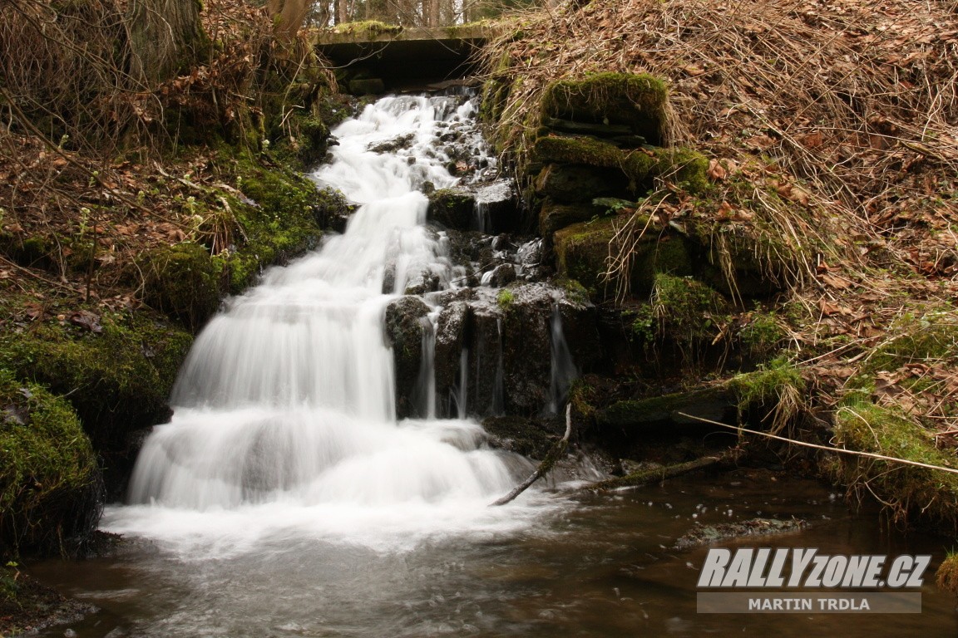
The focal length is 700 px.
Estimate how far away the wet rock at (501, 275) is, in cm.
755.1
